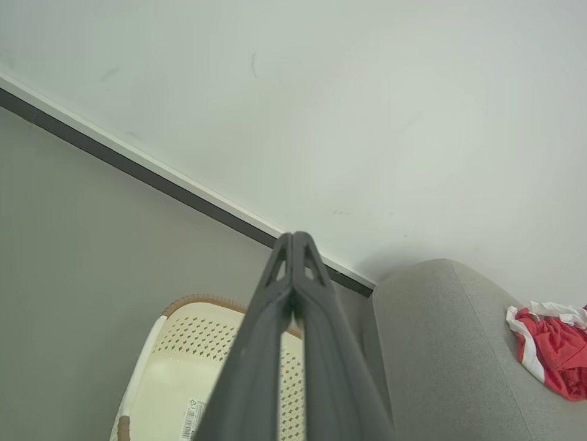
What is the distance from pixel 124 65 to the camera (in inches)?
20.49

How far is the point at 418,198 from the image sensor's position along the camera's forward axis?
713 mm

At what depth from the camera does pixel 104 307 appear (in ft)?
1.52

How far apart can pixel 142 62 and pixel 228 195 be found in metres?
0.30

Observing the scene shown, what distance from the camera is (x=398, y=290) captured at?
2.338ft

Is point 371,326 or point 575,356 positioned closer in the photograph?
point 575,356

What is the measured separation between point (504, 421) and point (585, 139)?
0.59 m

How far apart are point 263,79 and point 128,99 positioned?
0.26 m

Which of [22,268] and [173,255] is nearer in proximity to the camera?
[22,268]

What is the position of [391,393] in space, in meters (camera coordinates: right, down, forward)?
(0.196, 0.347, 0.579)

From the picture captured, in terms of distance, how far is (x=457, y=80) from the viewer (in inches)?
21.73

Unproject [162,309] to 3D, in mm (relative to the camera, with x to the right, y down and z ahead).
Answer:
(-235, 159, 523)

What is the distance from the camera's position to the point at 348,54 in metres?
0.52

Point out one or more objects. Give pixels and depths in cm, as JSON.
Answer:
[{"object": "basket", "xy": [173, 368], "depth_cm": 46.8}]

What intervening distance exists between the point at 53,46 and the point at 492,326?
93.7cm

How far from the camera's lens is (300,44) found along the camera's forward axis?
0.51 m

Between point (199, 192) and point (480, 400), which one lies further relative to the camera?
point (199, 192)

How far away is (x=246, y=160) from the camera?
0.64m
